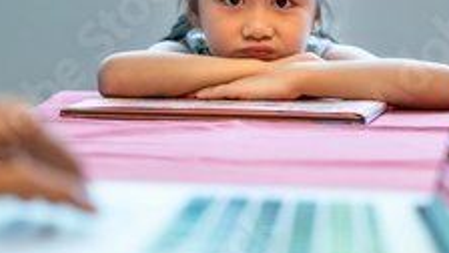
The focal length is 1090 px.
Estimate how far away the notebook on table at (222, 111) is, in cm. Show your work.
Opposite edges: (69, 105), (382, 111)
True span: about 36.8 cm
Apparent span = sqrt((382 - 69)^2 + (111 - 105)^2) = 313 px
Distance from the camera = focal length * true span / apparent span = 1090 * 36.8 / 313 = 128.2 cm
